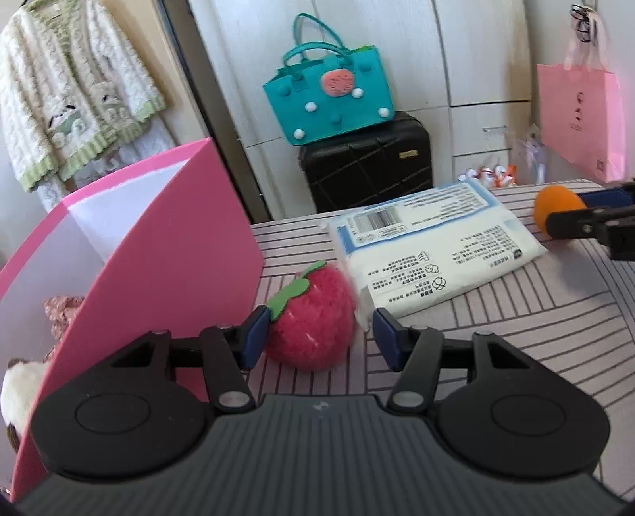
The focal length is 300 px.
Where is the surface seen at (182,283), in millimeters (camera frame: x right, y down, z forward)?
(-64, 18, 128)

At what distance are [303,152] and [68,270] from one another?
0.62m

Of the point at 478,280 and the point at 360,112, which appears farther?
the point at 360,112

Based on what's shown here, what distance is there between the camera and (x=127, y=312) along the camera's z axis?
0.298ft

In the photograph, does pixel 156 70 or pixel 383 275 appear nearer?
pixel 383 275

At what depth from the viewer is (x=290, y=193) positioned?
3.353 ft

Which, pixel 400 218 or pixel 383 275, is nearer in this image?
pixel 383 275

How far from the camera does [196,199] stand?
147mm

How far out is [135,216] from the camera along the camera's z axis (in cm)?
21.2

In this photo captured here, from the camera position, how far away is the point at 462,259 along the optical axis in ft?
0.54

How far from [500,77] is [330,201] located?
69.3cm

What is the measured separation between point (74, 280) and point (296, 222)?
232 mm

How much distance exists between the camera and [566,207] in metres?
0.14

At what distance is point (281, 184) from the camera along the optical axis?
1.00 m

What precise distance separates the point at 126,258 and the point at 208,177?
8.1 centimetres

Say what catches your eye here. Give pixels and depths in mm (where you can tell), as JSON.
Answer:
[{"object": "striped table", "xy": [496, 318], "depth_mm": 146}, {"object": "plush strawberry", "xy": [312, 320], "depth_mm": 138}, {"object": "pink box", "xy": [167, 254], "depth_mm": 120}, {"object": "white plush toy", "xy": [16, 393]}, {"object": "pink paper bag", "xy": [580, 119]}]

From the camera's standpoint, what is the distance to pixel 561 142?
0.55 meters

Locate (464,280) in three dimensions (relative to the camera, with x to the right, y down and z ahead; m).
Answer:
(0.084, 0.020, 0.155)
